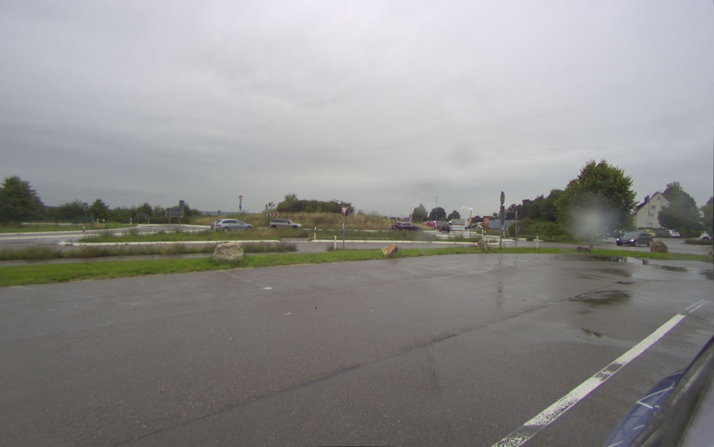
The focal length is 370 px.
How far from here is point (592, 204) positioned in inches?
892

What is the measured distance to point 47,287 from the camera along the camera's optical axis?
6.74 metres

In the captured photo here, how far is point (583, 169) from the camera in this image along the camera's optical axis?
2393 centimetres

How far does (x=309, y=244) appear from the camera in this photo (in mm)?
30860

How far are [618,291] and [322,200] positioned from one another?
209ft

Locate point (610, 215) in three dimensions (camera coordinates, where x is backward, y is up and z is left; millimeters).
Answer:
(-22942, 233, -16072)

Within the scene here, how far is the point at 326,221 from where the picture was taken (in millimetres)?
53692

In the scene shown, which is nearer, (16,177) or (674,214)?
(16,177)

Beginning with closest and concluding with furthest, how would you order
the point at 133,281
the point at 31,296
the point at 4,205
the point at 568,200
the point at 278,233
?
the point at 31,296 < the point at 133,281 < the point at 568,200 < the point at 278,233 < the point at 4,205

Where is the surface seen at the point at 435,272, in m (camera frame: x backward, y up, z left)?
(-9.98, -1.38, -2.24)

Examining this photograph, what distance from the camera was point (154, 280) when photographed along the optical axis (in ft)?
25.6

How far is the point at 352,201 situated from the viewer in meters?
73.6

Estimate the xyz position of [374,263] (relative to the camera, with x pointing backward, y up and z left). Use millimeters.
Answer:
(-11475, -1316, -698)

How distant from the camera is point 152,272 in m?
8.72

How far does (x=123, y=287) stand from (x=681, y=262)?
19.2m

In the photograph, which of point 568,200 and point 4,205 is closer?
point 568,200

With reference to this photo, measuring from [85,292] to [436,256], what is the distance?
430 inches

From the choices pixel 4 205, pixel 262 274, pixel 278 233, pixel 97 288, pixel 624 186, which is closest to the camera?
pixel 97 288

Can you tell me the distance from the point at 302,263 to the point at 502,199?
38.9 ft

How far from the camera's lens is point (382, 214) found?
66.1 m

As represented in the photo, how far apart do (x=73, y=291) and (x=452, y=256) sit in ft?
38.6

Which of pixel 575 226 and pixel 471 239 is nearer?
pixel 575 226

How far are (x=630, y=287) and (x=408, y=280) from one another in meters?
4.99
